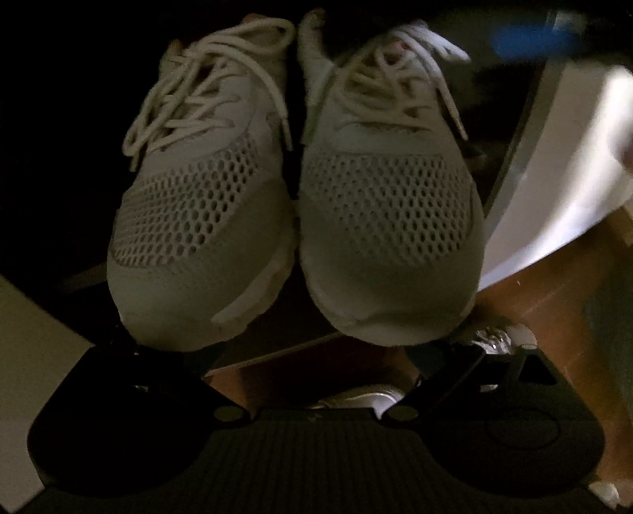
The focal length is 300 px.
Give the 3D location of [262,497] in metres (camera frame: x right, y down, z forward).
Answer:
(-0.009, 0.040, 0.036)

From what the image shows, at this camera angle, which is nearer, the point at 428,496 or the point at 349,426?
the point at 428,496

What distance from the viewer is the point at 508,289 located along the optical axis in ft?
1.548

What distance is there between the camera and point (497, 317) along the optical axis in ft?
1.465

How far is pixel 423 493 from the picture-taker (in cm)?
3.5

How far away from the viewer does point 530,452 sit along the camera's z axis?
38 millimetres

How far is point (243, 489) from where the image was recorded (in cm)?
3.7

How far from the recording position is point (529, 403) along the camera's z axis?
0.053 m

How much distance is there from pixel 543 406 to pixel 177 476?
8.4cm

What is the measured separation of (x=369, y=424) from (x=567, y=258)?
2.296ft

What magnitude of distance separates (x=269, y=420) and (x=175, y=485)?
2.6cm

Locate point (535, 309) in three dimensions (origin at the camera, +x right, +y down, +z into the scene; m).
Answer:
(0.414, 0.099, 0.443)

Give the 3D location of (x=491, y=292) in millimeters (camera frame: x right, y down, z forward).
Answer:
(319, 64, 474)

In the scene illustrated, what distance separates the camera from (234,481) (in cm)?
3.9

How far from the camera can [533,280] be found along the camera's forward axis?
0.472m

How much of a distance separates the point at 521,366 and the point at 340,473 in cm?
6.7

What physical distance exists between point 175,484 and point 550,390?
9.1cm

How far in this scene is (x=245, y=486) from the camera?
38mm
